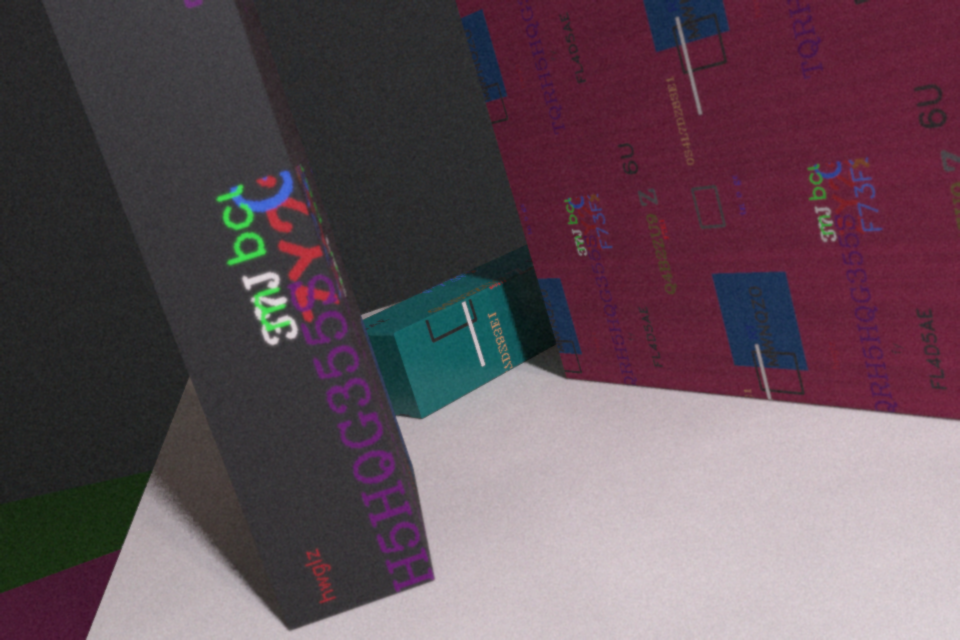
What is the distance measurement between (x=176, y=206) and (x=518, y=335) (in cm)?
20.9

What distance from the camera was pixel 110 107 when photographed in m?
0.210

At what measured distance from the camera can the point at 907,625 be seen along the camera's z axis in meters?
0.173

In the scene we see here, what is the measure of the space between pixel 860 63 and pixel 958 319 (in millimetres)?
67

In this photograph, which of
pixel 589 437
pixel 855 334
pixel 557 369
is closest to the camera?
pixel 855 334

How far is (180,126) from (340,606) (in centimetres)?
12.4

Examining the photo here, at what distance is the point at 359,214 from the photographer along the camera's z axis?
3.510 meters

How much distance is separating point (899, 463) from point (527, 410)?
144 millimetres

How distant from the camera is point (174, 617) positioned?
26.8 centimetres

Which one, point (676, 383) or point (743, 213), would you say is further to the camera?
point (676, 383)

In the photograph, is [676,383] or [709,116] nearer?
[709,116]

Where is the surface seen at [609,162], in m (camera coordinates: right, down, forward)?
(0.042, -0.051, 0.304)

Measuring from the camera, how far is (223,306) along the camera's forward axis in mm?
221

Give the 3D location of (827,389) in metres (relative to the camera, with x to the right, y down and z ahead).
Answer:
(0.100, 0.020, 0.269)

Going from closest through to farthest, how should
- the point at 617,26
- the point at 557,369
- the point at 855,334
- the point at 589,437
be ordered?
the point at 855,334, the point at 617,26, the point at 589,437, the point at 557,369

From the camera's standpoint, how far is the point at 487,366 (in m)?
0.392

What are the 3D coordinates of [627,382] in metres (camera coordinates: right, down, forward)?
(0.053, 0.022, 0.338)

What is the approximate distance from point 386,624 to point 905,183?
165 mm

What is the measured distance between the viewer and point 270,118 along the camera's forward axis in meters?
0.215

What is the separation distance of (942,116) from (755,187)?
0.186 ft

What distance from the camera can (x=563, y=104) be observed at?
1.018 ft

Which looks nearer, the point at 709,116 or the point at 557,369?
the point at 709,116

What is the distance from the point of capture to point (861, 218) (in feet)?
0.789
